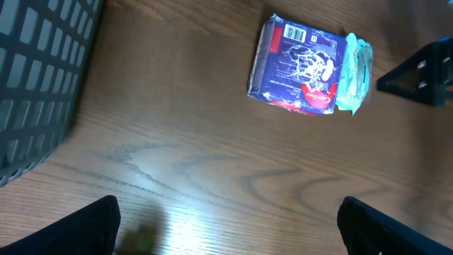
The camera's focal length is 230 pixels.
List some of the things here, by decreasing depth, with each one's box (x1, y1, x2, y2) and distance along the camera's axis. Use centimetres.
- teal plastic packet: [336, 33, 373, 115]; 36.5 cm
- purple box: [248, 14, 347, 115]; 33.1 cm
- gray plastic basket: [0, 0, 103, 187]; 20.2 cm

